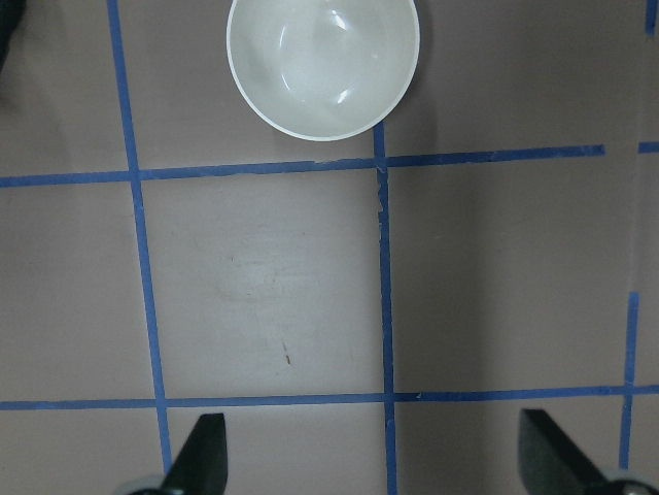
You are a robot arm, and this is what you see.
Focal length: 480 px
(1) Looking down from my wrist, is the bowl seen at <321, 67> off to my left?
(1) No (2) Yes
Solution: (2) Yes
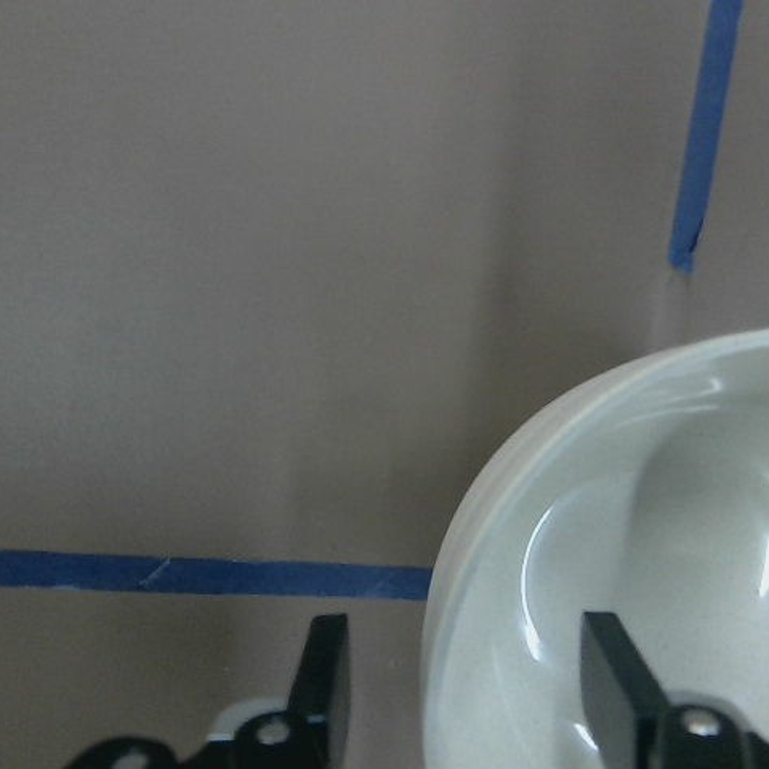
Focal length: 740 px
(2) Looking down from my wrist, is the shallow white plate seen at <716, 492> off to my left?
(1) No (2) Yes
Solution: (1) No
